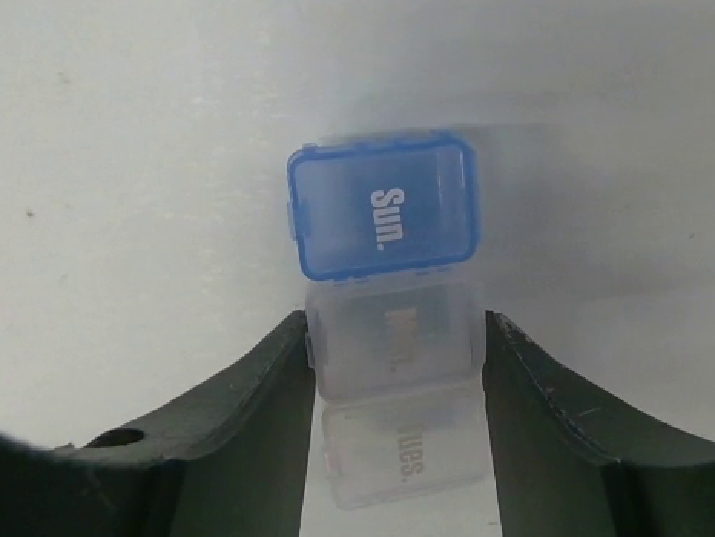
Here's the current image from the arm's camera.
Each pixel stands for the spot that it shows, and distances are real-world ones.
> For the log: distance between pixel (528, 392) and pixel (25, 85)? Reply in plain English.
~0.136 m
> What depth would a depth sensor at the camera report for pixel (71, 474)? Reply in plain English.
Estimated at 0.046 m.
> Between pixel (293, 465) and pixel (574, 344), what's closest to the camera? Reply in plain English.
That would be pixel (293, 465).
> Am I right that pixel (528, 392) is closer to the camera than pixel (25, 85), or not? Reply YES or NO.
YES
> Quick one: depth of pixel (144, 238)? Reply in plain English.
It's about 0.158 m away.
